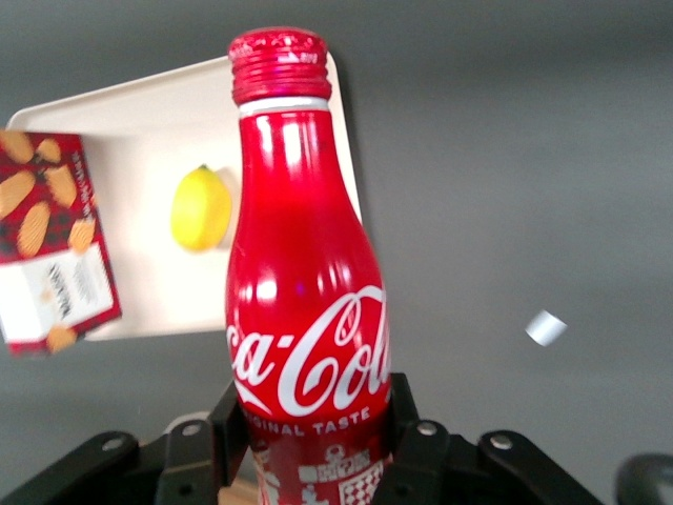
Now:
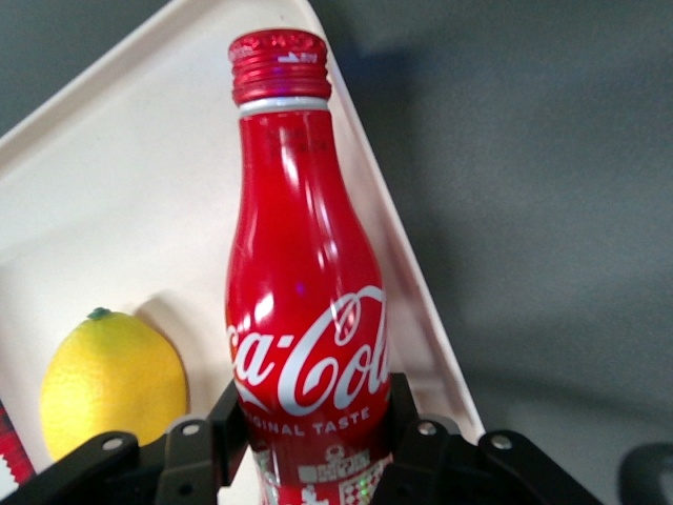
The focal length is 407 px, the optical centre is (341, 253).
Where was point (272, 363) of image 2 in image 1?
moved
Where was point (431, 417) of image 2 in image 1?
on the gripper
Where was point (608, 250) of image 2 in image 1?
[416, 181]
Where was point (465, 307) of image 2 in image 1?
[364, 195]
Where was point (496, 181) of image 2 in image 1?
[384, 147]
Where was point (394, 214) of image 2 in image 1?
[345, 151]
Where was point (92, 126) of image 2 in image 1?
[213, 79]
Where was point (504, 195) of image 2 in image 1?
[386, 153]
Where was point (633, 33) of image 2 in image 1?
[435, 108]
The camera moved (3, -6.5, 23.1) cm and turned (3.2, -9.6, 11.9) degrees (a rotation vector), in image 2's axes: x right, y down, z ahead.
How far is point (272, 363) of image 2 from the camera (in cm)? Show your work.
Same point in image 1: it moved, so can't triangulate
Depth ≈ 10.0 cm
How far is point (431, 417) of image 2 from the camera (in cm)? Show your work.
Same point in image 1: it moves with the camera, so can't triangulate
Depth ≈ 11.0 cm
